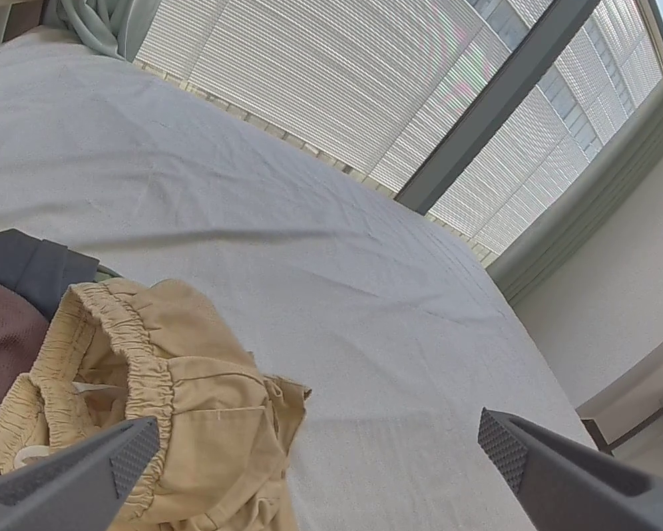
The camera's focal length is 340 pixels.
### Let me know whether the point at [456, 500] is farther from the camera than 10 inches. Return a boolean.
true

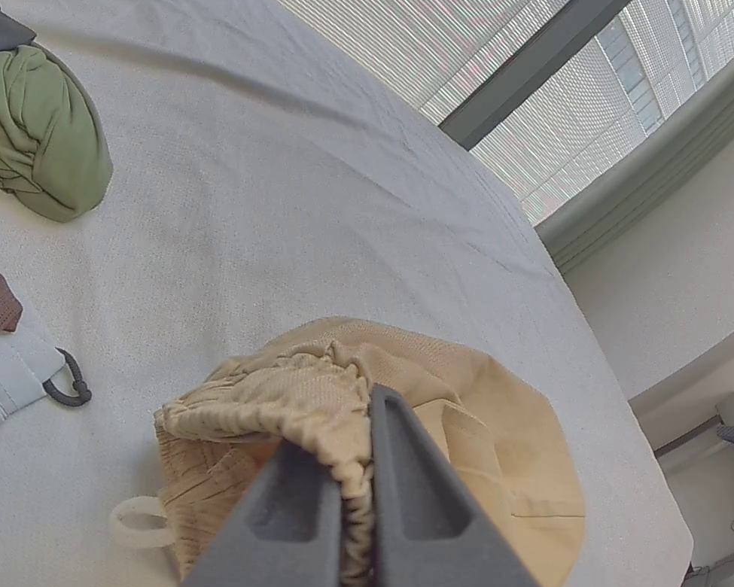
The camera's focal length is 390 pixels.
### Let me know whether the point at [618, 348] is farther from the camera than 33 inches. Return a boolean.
true

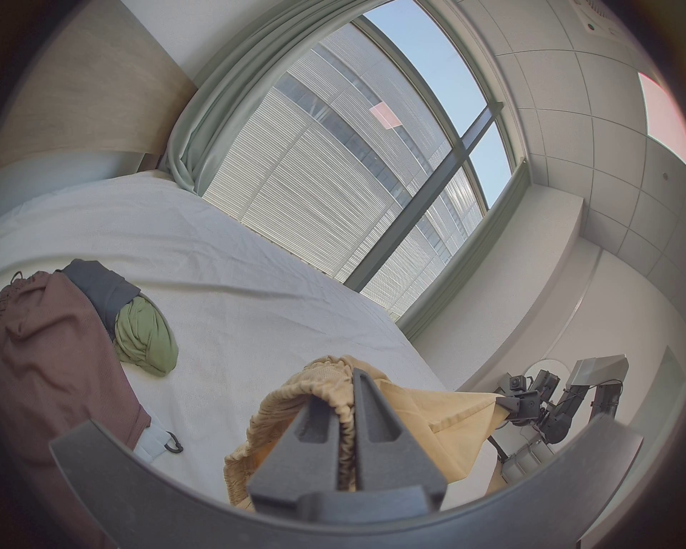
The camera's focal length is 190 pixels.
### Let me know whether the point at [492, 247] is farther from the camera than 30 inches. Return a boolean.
true

